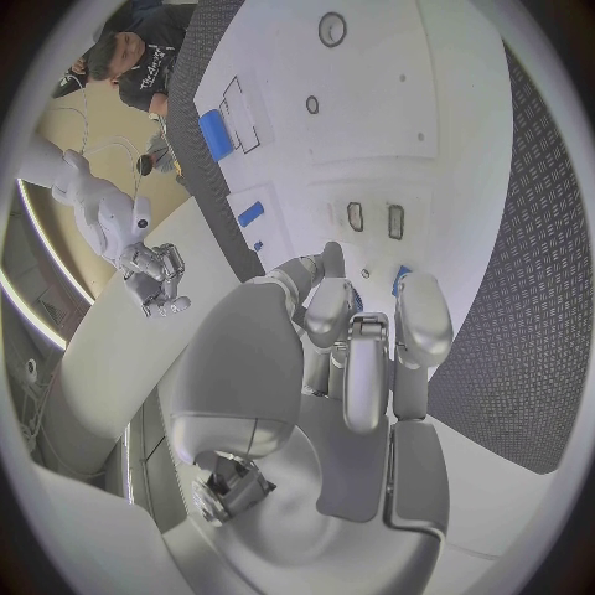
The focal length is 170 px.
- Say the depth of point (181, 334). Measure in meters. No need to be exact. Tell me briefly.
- Looks like 1.39 m.
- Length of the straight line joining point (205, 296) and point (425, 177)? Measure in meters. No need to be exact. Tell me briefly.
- 1.75 m
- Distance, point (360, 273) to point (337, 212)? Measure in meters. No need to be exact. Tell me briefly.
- approx 0.06 m
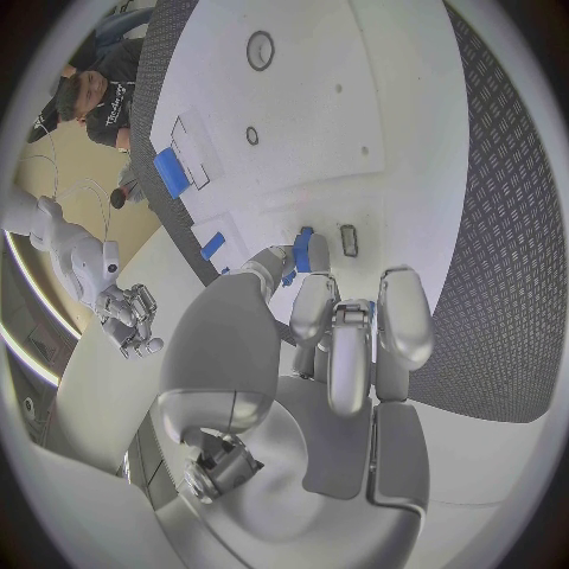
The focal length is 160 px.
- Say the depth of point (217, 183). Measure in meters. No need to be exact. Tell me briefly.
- Looks like 0.17 m.
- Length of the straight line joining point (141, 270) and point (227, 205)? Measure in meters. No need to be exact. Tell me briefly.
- 1.57 m
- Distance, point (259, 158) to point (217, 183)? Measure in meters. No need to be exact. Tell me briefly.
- approx 0.09 m
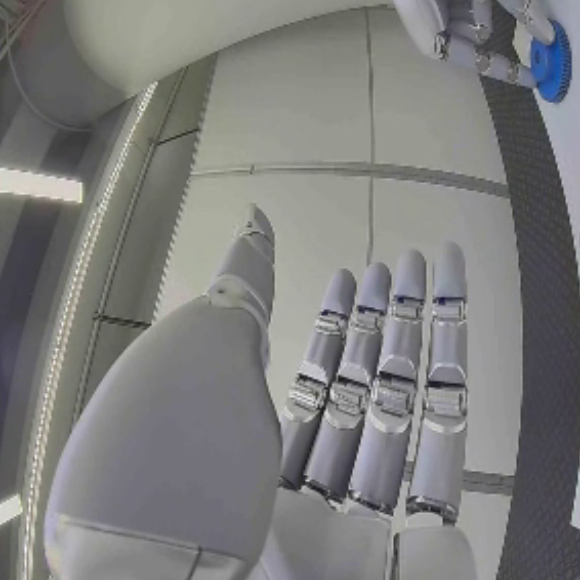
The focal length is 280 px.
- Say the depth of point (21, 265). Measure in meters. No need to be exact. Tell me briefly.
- Looks like 1.24 m.
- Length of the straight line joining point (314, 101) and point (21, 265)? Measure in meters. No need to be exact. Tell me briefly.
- 1.88 m
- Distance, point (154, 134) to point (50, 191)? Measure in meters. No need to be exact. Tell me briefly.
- approx 0.99 m
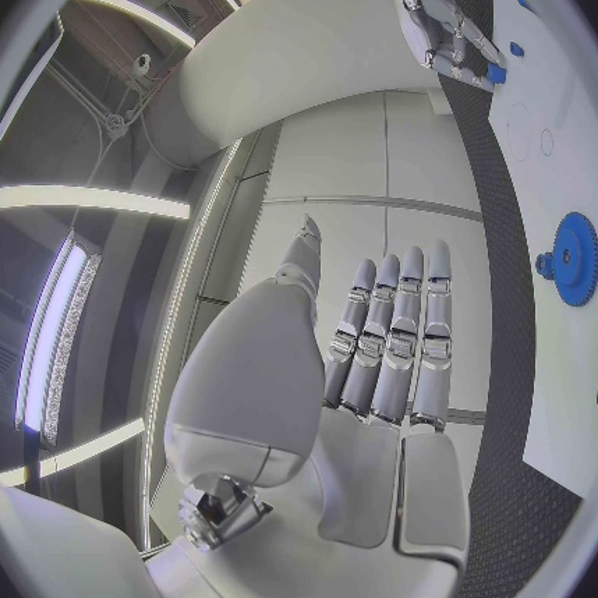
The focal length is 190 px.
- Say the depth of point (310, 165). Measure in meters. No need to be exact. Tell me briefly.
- Looks like 1.18 m.
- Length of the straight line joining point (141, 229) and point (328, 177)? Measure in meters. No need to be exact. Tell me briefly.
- 1.71 m
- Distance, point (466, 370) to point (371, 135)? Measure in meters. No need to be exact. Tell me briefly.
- approx 1.21 m
